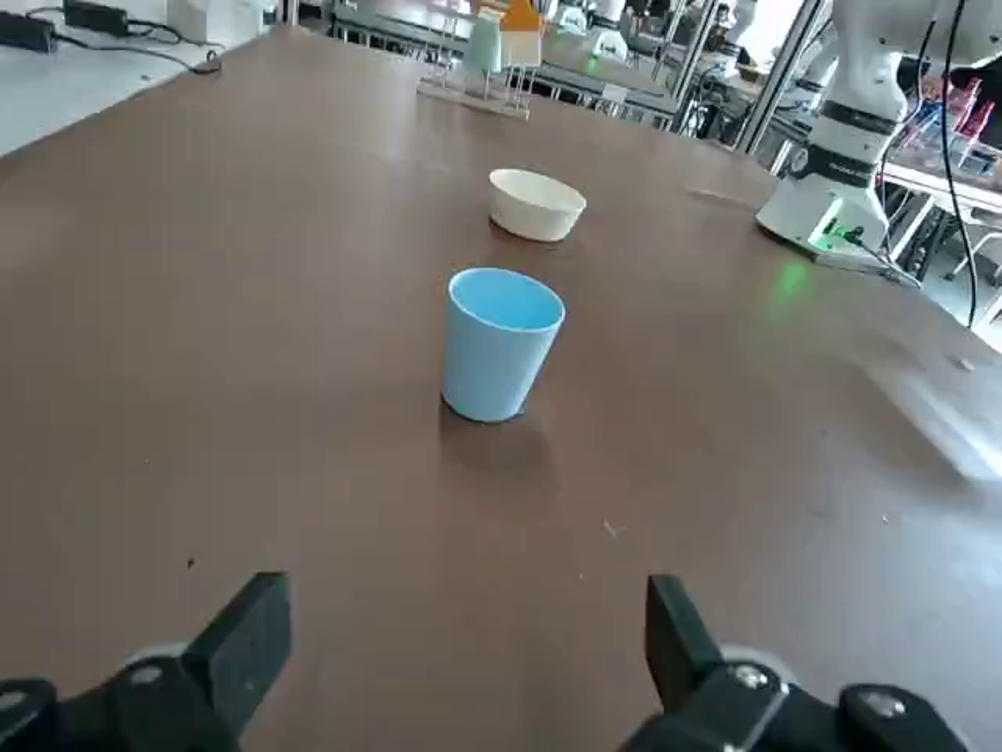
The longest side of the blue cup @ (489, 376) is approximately 4.0 inches.
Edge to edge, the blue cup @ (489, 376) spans 2.5 inches.
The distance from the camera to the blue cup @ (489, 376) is 15.2 inches.
